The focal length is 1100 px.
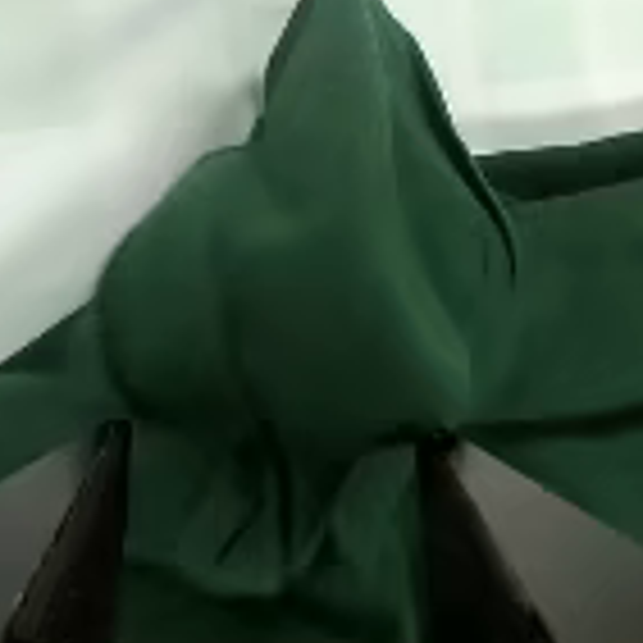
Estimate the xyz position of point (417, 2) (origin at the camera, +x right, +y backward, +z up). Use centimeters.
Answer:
(2.7, -30.9, 9.1)

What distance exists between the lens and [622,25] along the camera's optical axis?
0.340 metres

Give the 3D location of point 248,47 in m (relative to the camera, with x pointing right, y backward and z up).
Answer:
(-0.019, -0.287, 0.072)

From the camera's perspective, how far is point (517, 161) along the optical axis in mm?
320

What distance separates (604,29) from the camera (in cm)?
33.7

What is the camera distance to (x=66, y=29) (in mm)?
267

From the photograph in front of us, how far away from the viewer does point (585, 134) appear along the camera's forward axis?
1.095ft

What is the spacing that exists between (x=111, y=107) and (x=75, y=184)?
22 millimetres

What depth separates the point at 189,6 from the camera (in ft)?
0.919

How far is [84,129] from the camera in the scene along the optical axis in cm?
26.8

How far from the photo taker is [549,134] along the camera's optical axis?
328mm

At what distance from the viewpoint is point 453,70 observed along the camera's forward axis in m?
0.314

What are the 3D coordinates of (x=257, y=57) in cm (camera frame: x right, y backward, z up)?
(-1.7, -28.8, 7.0)
